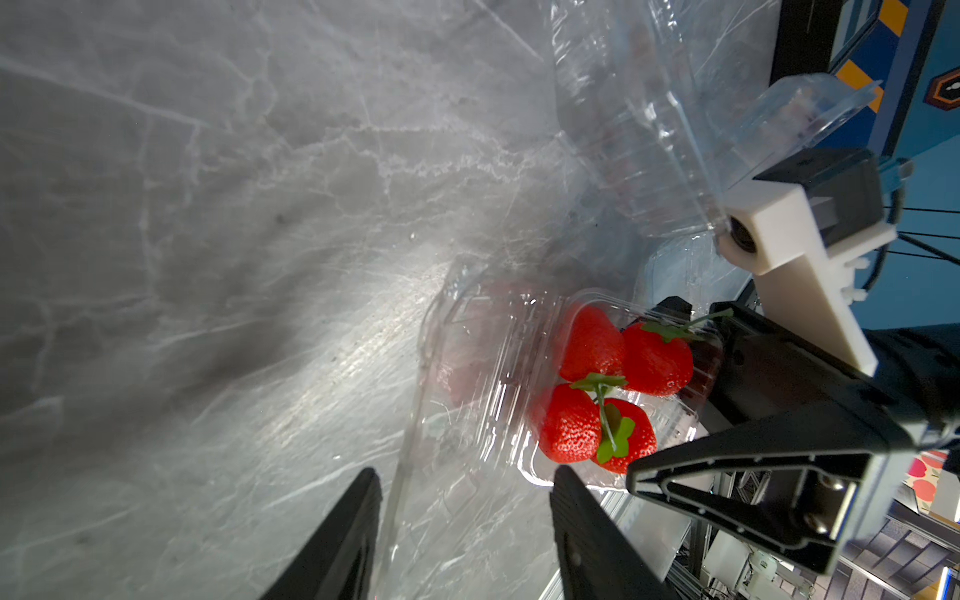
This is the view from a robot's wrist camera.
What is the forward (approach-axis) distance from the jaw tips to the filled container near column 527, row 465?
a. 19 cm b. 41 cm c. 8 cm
c.
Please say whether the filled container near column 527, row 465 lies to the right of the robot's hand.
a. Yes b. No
a.
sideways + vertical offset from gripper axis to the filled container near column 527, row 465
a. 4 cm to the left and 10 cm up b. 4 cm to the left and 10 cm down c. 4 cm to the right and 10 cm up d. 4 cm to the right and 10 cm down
d.
